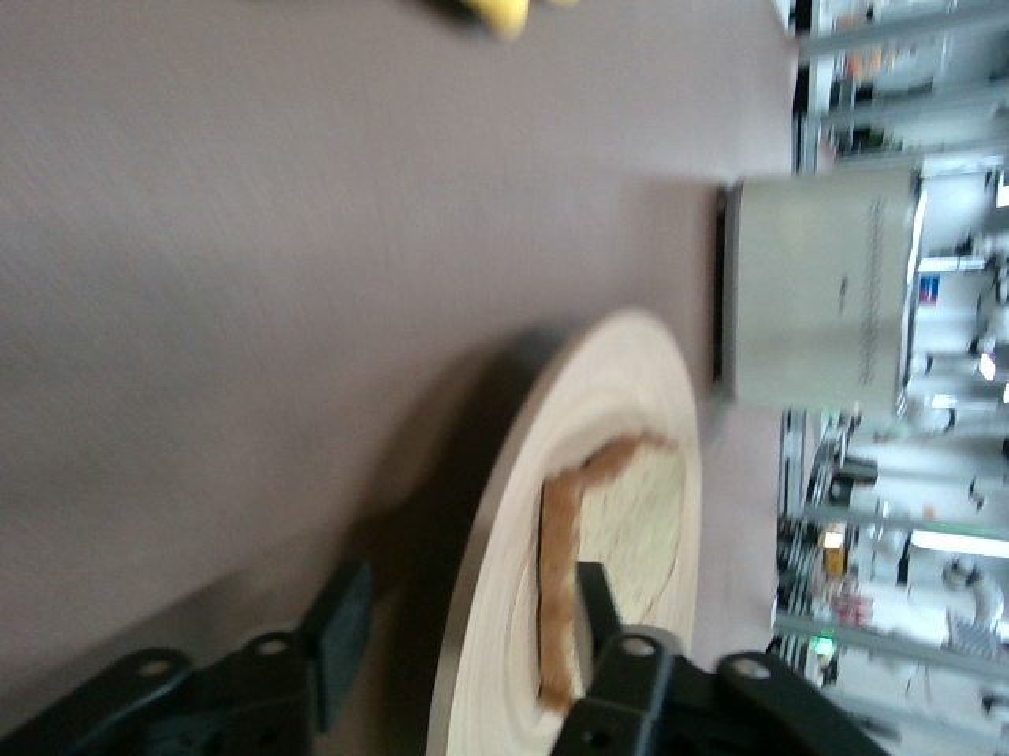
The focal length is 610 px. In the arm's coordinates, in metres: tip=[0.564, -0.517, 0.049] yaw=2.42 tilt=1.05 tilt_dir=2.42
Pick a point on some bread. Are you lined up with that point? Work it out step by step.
Bread: at (610, 511)
Spot straight below the gripper: (344, 582)
Gap right in the image ≈ 0.129 m
Gap up in the image ≈ -0.007 m (measured in the arm's xy plane; from this camera angle, the point appears above the landing spot)
Image right, in the arm's axes = (cos(yaw), sin(yaw)) = (cos(2.42), sin(2.42)) = (-0.751, 0.661)
Image up, in the arm's axes = (-sin(yaw), cos(yaw)) = (-0.661, -0.751)
Move = gap right × image right + gap up × image up = 0.129 × (-0.751, 0.661) + (-0.007) × (-0.661, -0.751) = (-0.092, 0.091) m
Goal = tip + move = (0.564, -0.517) + (-0.092, 0.091) = (0.472, -0.426) m
Length of the move = √((-0.092)² + 0.091²) = 0.129 m
Lined up (within 0.02 m)? 0.129 ≥ 0.02, so no
